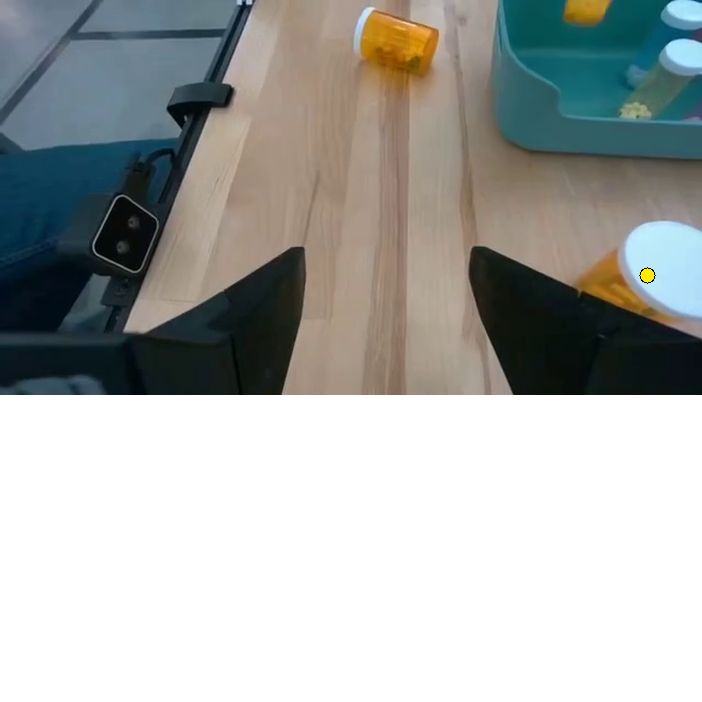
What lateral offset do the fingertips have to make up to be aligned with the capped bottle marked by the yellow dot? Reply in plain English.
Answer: The sideways correction needed to align the end effector with the capped bottle marked by the yellow dot is 12.0 cm right.
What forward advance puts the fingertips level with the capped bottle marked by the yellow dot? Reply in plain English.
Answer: Ignoring sideways offset, the capped bottle marked by the yellow dot is ahead of the fingertips along the gripper's pointing direction by 3.8 cm.
